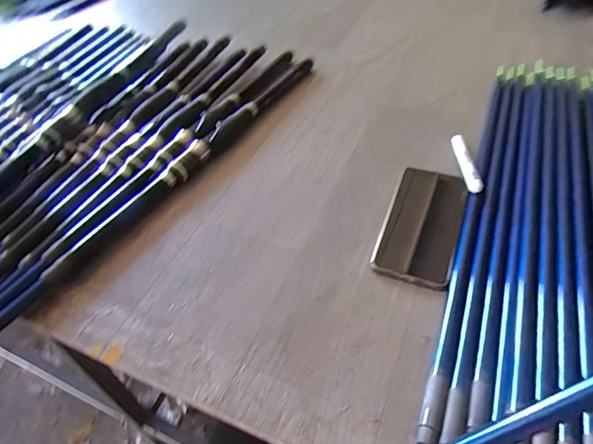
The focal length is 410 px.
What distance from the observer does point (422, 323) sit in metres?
0.380

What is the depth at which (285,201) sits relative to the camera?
1.637 ft

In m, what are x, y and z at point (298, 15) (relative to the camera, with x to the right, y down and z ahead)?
(0.003, -0.431, 0.869)

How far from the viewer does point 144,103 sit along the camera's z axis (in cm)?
61.0

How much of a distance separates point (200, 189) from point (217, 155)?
6.2cm

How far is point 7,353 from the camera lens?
1001 mm

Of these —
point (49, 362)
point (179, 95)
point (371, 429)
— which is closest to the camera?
point (371, 429)

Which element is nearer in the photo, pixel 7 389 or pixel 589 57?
pixel 589 57

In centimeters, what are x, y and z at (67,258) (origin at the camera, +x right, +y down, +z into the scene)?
(-24.3, 3.9, 42.3)

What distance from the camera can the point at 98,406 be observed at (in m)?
1.078

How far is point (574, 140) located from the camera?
52.1 centimetres

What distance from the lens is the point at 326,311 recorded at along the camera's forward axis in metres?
0.392

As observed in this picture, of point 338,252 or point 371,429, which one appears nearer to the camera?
point 371,429

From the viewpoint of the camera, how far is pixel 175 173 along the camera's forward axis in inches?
20.30

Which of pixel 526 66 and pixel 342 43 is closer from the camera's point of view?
pixel 526 66

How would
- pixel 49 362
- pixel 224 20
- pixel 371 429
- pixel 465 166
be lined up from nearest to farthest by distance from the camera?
pixel 371 429, pixel 465 166, pixel 224 20, pixel 49 362

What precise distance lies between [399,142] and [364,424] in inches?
14.69

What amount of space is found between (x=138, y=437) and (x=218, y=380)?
882mm

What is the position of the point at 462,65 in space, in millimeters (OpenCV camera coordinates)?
(276, -260, 703)

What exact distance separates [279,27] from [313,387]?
0.709 m

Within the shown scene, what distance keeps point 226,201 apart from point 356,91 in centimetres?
30.8

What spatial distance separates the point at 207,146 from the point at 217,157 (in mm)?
21

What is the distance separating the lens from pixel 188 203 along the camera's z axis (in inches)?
19.85
